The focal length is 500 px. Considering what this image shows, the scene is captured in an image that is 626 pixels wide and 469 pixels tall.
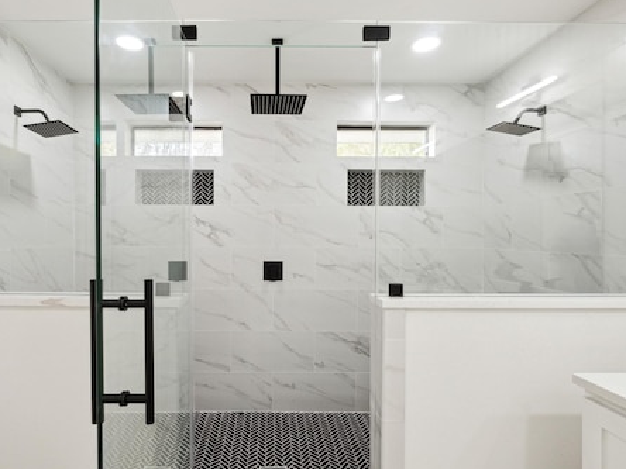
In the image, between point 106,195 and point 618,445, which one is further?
point 618,445

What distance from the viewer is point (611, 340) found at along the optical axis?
76.8 inches

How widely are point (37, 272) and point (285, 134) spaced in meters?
1.83

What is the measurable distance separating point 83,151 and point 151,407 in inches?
46.5

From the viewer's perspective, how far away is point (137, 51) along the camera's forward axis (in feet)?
4.07

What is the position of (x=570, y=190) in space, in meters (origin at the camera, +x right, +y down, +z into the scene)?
(0.97, -0.16, 2.00)

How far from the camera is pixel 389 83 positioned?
6.40 feet

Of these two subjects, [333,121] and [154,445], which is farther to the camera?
[333,121]

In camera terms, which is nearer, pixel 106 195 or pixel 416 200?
pixel 106 195

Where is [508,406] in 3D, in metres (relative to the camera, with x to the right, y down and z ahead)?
(0.72, 0.64, 1.91)

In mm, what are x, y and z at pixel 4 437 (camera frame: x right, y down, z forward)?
(-1119, 738, 1711)

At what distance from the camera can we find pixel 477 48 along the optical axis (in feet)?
6.44

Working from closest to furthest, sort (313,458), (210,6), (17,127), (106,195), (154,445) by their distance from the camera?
1. (106,195)
2. (154,445)
3. (17,127)
4. (210,6)
5. (313,458)

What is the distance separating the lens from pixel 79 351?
5.64 ft

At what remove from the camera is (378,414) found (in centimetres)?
195

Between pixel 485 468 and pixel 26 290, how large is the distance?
6.10ft

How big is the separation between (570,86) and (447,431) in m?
1.39

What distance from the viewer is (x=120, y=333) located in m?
1.03

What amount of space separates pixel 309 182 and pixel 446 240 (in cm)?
144

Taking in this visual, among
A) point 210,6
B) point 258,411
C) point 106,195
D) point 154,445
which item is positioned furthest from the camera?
point 258,411

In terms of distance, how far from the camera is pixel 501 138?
1962mm

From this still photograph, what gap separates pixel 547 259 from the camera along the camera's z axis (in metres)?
1.98

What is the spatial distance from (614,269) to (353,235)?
154cm
